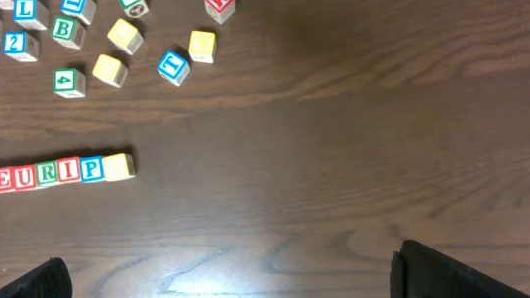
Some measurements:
Question: Tell me how wide the yellow cube near (203, 38) is. Use cm.
Answer: 3.3 centimetres

Question: What's the distance to the yellow cube near (203, 38) from the camera position in cm?
Answer: 41.4 centimetres

